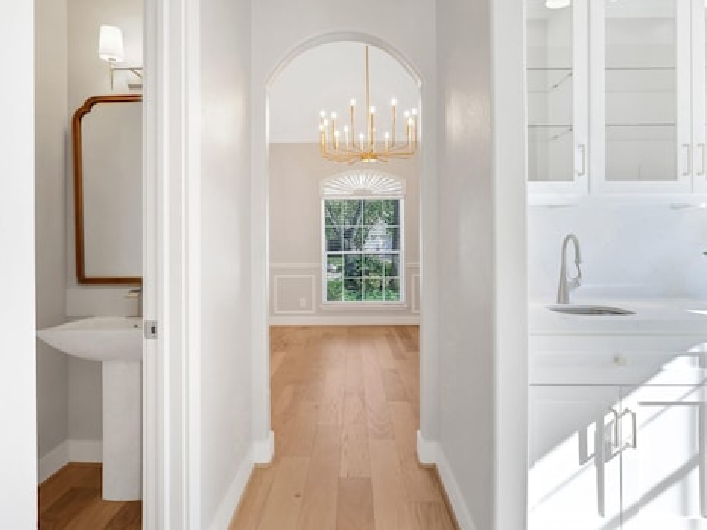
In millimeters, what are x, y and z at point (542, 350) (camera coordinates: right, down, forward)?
(734, 330, 2042)

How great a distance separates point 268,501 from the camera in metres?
2.48

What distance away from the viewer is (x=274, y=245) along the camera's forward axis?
7449 millimetres

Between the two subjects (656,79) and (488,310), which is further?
(656,79)

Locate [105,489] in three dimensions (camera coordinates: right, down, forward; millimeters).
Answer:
(-1167, 1057, 2458)

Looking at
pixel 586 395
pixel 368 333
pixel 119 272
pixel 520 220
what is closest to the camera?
pixel 520 220

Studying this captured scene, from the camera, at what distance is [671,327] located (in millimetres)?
2028

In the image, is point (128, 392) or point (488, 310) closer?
point (488, 310)

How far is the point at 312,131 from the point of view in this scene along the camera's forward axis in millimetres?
7208

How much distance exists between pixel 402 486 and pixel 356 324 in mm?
4850

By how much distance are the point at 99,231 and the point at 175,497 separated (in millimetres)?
1598

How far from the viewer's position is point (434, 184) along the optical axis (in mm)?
2794

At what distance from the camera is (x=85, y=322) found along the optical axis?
2604 millimetres

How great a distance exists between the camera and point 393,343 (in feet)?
20.3

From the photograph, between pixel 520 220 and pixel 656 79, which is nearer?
pixel 520 220

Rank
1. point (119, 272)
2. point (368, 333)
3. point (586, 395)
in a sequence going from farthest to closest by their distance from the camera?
point (368, 333), point (119, 272), point (586, 395)

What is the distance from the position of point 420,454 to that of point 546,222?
143 cm

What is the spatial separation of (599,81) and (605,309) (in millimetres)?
1021

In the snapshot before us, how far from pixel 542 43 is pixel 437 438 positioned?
2048 millimetres

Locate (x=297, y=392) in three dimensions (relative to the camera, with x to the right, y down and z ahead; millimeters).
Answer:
(-456, 1029, 4214)

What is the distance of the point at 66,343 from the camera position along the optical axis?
2.25 metres

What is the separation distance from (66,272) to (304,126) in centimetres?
484

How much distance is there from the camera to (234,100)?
7.96ft
